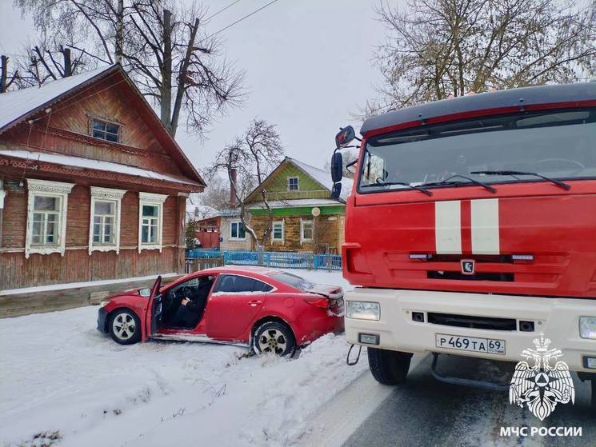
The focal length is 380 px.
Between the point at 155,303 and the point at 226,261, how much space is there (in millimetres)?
14816

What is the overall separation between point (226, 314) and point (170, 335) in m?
1.23

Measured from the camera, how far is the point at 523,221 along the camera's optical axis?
9.53ft

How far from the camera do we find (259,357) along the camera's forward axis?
5.68 meters

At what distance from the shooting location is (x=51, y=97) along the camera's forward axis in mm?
9994

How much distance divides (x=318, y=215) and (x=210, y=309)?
66.0ft

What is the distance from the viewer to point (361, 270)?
3626mm

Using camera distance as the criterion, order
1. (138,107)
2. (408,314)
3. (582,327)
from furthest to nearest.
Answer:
(138,107) > (408,314) > (582,327)

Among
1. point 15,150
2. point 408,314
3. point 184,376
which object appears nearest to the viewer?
point 408,314

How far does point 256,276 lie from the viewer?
6.12 meters

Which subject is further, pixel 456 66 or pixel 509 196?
pixel 456 66

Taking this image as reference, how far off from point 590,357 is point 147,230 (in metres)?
12.9

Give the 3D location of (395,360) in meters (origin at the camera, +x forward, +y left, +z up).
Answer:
(4.32, -1.10, -1.55)

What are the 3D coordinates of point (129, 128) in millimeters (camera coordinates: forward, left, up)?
(13119, 5803, 3271)

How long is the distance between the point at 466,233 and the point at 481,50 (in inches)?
515

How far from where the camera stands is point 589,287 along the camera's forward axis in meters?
2.72

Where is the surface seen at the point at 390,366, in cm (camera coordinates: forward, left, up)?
(423, -103, -159)

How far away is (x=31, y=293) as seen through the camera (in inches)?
371

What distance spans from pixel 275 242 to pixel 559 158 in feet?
83.1

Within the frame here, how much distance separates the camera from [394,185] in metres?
3.61

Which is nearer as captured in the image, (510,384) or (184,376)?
(510,384)

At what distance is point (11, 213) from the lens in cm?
937

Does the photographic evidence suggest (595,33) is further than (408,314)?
Yes
